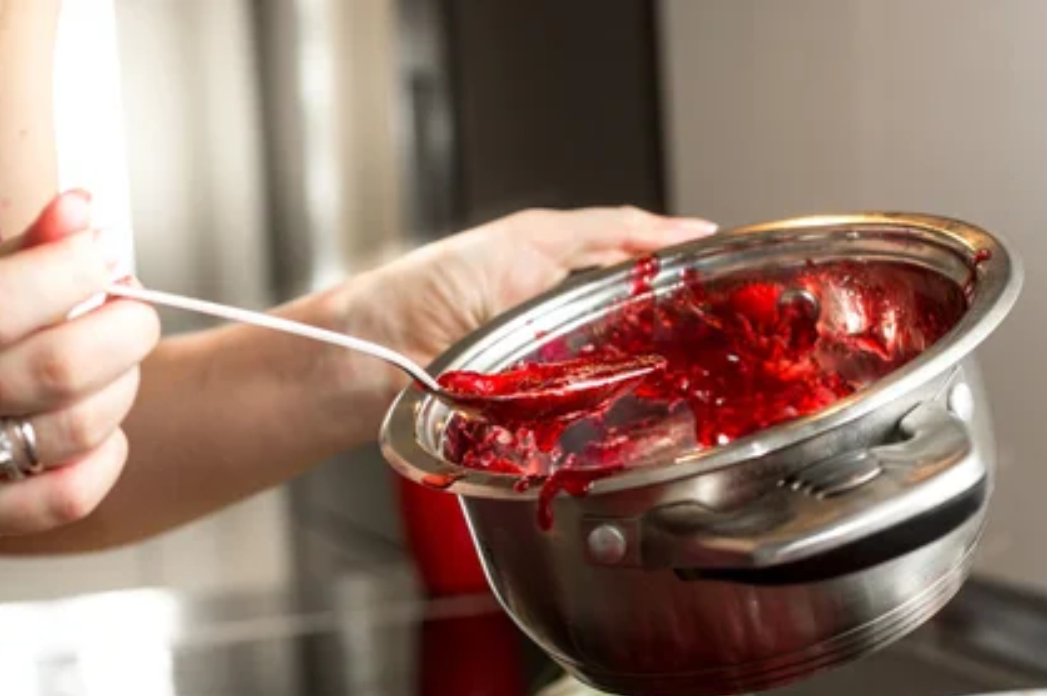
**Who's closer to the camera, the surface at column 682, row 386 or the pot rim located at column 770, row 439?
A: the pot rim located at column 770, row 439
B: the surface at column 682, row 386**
A

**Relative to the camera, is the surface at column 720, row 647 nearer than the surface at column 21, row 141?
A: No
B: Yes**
B

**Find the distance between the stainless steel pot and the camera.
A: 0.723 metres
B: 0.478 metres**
A

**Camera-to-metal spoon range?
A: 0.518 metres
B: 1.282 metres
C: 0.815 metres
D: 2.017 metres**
C

